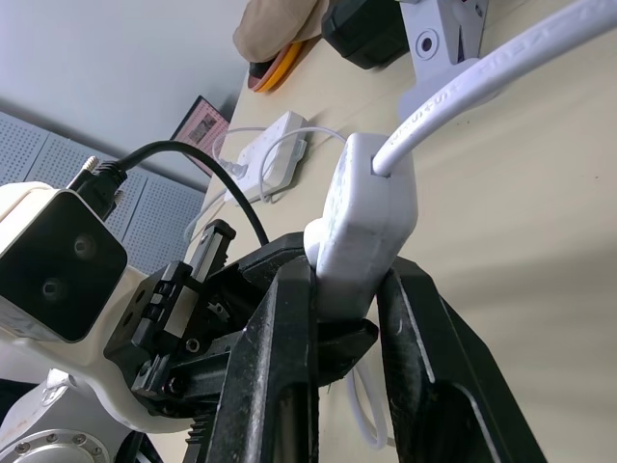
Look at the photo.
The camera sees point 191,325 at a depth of 5.6 inches.
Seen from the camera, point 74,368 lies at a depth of 5.1 inches.
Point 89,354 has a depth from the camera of 5.2 inches.
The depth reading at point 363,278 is 3.1 inches.
